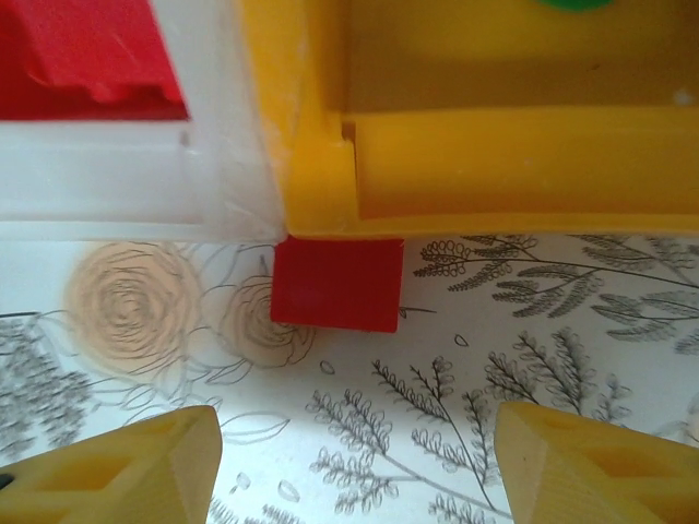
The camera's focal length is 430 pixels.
- the white bin seen at (120, 175) range from camera (inches): 3.2
- Distance (the loose red lego seen at (338, 281), the white bin seen at (120, 175)) (inches): 2.0
- the spot at (225, 312) to the spot at (383, 287) straight line (inches): 1.9
- the loose red lego seen at (338, 281) depth estimate (inches): 4.1
- front-most of the spot at (49, 174), the spot at (225, 312): spot at (49, 174)
- estimated 3D distance, the spot at (152, 440) to the spot at (561, 286) (inches): 4.1
- point-to-point distance the spot at (545, 485)–the spot at (205, 82) (inches): 3.3
